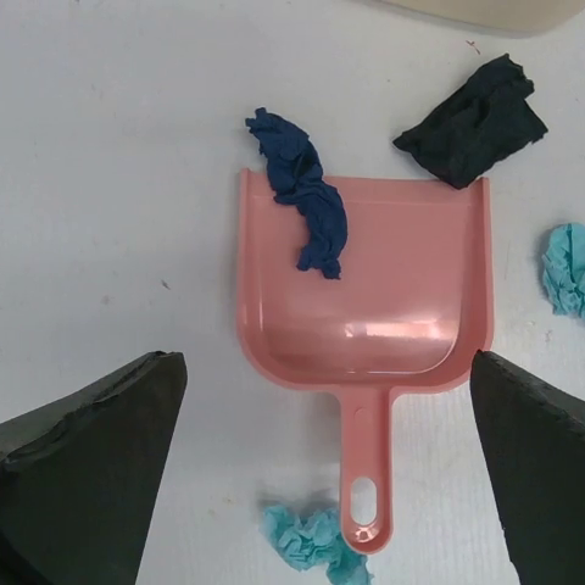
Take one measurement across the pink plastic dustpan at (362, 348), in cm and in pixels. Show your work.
Actual size ≈ 20.4 cm
Endpoints: (354, 549), (369, 179)
Apparent size = sqrt((369 - 354)^2 + (549 - 179)^2) = 370 px
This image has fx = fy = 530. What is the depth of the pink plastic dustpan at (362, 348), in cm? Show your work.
Distance from the camera = focal length * actual size / apparent size = 530 * 20.4 / 370 = 29.2 cm
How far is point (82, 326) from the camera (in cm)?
30.9
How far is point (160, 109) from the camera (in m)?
0.32
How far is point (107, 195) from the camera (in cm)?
31.3
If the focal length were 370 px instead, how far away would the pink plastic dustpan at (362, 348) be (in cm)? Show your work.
Distance from the camera = focal length * actual size / apparent size = 370 * 20.4 / 370 = 20.4 cm
